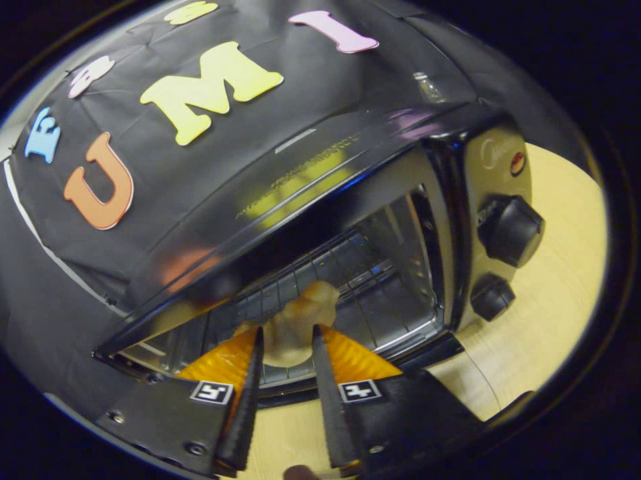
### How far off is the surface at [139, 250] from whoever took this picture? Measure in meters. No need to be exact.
Maybe 0.51m.

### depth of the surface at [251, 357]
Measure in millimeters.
I'd say 92mm.

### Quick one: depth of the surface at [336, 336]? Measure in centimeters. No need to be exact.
It's about 12cm away.

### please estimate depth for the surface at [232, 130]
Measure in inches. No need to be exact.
That's 18in.

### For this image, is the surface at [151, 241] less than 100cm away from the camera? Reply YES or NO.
YES

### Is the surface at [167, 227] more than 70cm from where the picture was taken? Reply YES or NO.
NO

